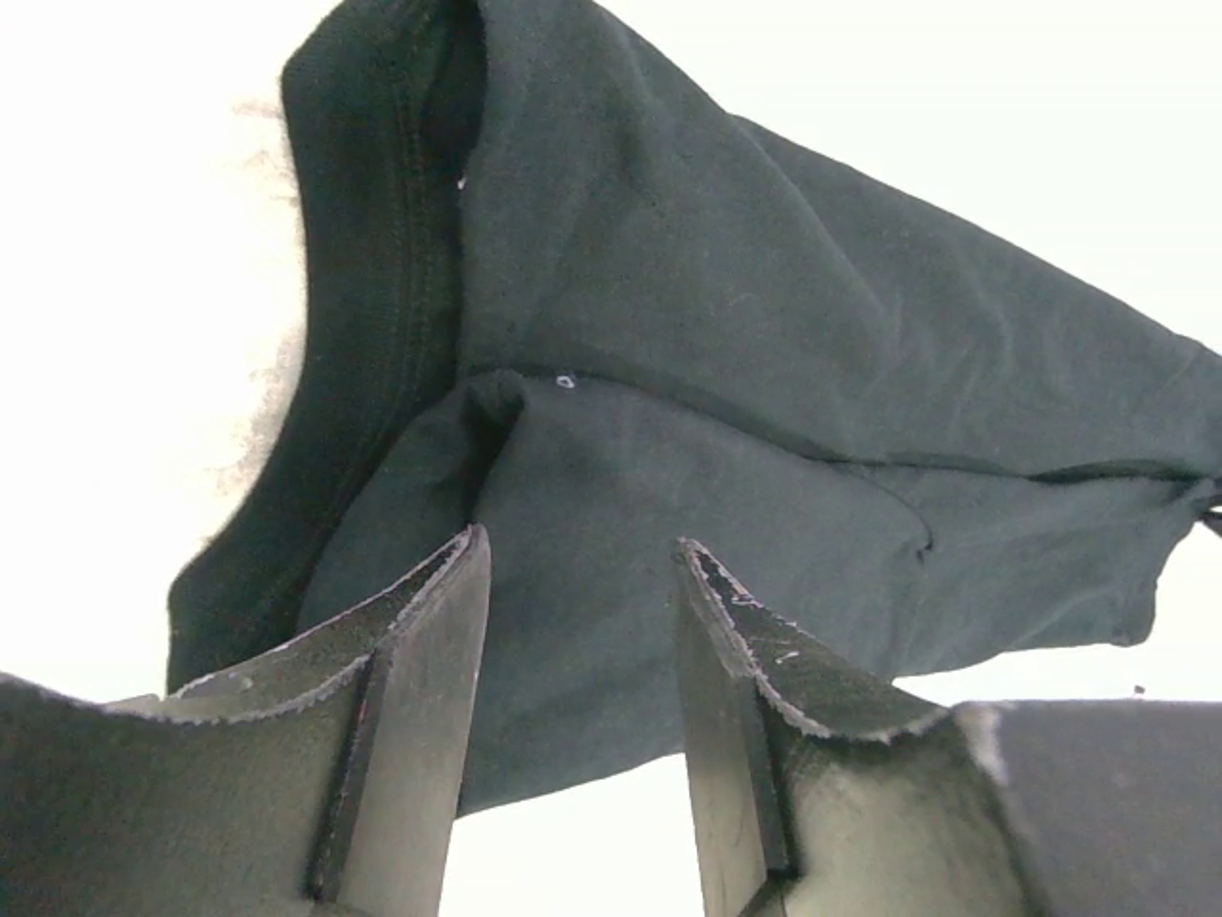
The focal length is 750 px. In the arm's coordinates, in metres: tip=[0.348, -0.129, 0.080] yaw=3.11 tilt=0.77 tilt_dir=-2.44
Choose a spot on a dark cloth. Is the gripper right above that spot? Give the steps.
Dark cloth: pixel (669, 325)
Spot straight below the gripper: (462, 464)
Error right in the image ≈ 0.066 m
Error up in the image ≈ 0.028 m
Image right, in the arm's axes = (cos(yaw), sin(yaw)) = (cos(3.11), sin(3.11)) = (-1.000, 0.032)
Image up, in the arm's axes = (-sin(yaw), cos(yaw)) = (-0.032, -1.000)
Move = error right × image right + error up × image up = 0.066 × (-1.000, 0.032) + 0.028 × (-0.032, -1.000) = (-0.067, -0.026) m
Target = tip + move = (0.348, -0.129) + (-0.067, -0.026) = (0.281, -0.155) m
Length of the move = √((-0.067)² + (-0.026)²) = 0.072 m
Lined up (within 0.02 m)? 0.072 ≥ 0.02, so no
